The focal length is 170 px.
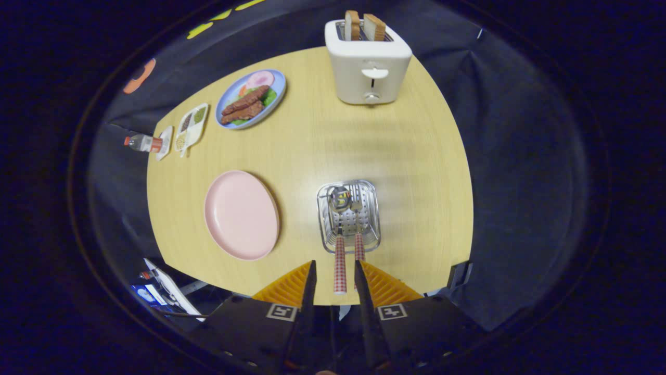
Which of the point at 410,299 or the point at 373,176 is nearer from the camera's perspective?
the point at 410,299

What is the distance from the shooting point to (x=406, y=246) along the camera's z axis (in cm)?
29.1

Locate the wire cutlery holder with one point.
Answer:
(349, 215)

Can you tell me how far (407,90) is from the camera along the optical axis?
0.307 m

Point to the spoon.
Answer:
[340,245]

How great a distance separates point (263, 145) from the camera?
0.326 m

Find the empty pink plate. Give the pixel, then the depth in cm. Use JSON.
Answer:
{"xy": [241, 214], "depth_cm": 31.8}

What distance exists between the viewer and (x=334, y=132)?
317mm

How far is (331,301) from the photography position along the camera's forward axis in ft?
0.976

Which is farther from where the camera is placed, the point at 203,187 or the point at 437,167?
the point at 203,187

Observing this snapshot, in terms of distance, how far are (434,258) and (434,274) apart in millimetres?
49

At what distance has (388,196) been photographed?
0.987 feet

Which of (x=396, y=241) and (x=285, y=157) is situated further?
(x=285, y=157)

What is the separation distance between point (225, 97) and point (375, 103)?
39.9 cm

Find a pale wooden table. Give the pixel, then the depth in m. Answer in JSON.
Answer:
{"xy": [312, 157], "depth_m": 0.317}

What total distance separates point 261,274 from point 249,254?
6.6cm

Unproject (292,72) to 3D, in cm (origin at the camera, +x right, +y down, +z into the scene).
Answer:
(-12.1, -36.1, 32.3)

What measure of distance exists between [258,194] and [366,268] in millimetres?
272

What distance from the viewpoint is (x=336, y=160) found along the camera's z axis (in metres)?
0.314

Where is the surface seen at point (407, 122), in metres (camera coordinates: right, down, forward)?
(0.148, -0.166, 0.307)

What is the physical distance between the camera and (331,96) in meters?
0.319
